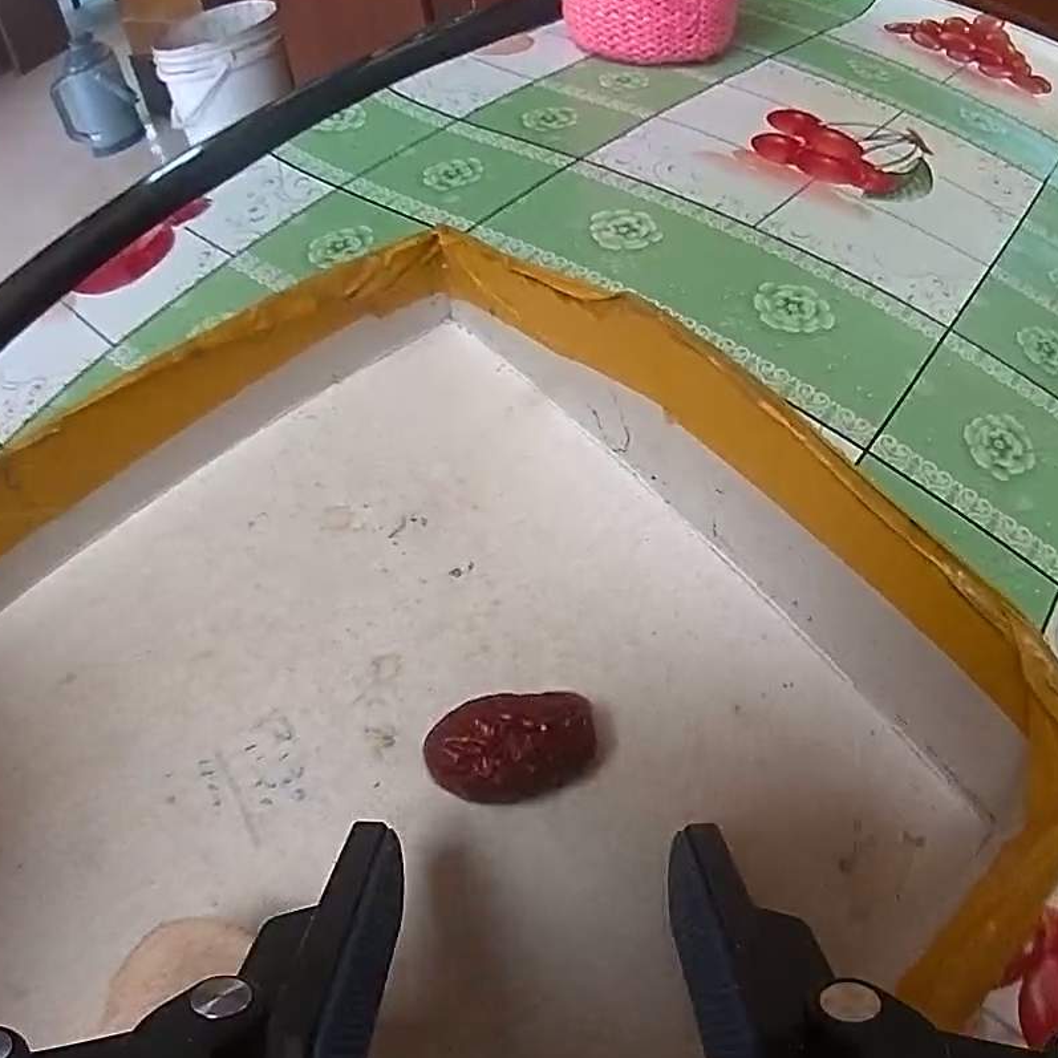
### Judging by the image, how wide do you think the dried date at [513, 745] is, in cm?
2.0 centimeters

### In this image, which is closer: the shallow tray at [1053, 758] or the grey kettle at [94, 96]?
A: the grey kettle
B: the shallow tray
B

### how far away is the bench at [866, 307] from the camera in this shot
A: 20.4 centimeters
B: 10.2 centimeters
A

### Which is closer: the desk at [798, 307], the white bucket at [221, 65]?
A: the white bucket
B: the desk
B

